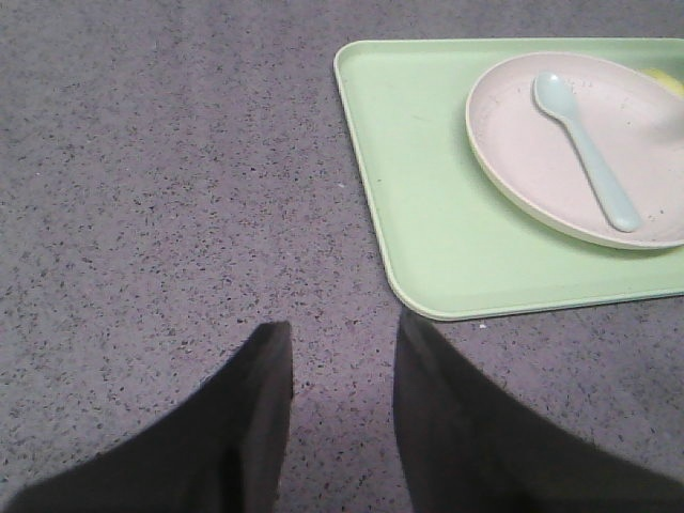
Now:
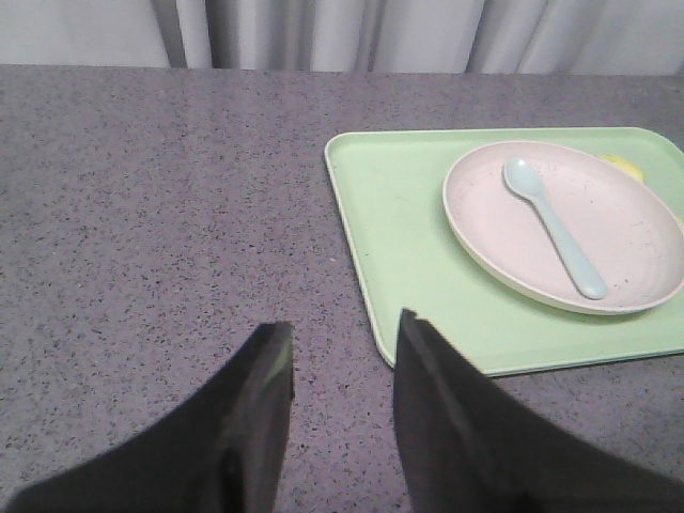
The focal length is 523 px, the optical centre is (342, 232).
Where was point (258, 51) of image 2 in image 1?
out of view
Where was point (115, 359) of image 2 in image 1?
[108, 290]
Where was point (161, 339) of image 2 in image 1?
[157, 269]
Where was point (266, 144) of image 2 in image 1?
[269, 54]
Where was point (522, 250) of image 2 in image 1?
[549, 177]
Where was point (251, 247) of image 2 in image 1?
[253, 170]
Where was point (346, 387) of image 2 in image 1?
[354, 323]
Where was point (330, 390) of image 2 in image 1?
[337, 326]
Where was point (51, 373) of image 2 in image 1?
[39, 304]
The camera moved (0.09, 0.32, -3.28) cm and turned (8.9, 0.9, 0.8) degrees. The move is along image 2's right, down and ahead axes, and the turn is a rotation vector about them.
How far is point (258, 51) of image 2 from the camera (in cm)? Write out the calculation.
In image 1: out of view, so can't triangulate
Depth by eye ≈ 59.6 cm
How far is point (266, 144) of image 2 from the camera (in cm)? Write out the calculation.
In image 1: (269, 54)
Lens distortion: small
Corrected for the turn = (269, 54) rotated by (-8.9, -0.9, -0.8) degrees = (262, 142)
Shift in x = 262 − 266 = -4 px, too small to triangulate
Depth by eye ≈ 50.0 cm
